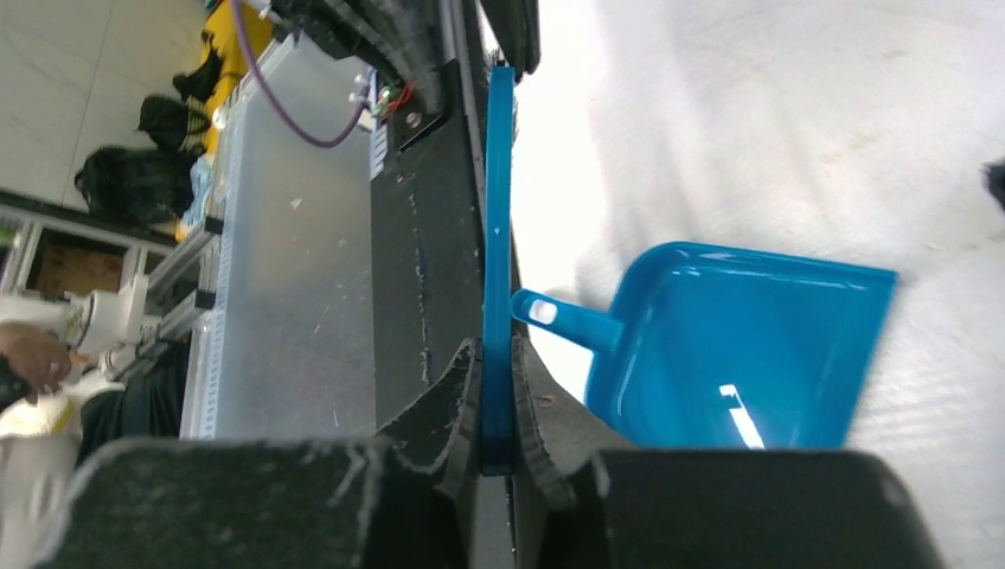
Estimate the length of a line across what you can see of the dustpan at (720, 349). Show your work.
Actual size ≈ 15.0 cm
Edges: (553, 332), (868, 364)
Size in pixels = √((868 − 553)² + (364 − 332)²) = 317 px
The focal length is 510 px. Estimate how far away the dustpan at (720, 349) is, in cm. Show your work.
Depth = focal length × actual size / size in pixels = 510 × 15.0 / 317 = 24.1 cm
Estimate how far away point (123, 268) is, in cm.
241.1
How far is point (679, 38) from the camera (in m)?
0.311
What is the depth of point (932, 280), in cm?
20.3
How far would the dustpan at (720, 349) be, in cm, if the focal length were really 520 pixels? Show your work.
Depth = focal length × actual size / size in pixels = 520 × 15.0 / 317 = 24.6 cm
